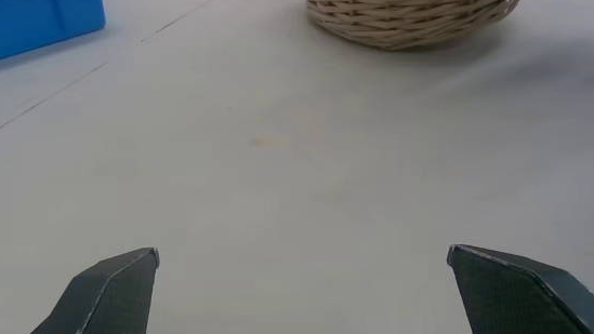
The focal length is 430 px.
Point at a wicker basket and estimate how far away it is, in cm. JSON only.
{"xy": [412, 5], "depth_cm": 32.9}
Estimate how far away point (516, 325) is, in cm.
7.6
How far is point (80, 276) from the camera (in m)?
0.076
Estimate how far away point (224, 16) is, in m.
0.437
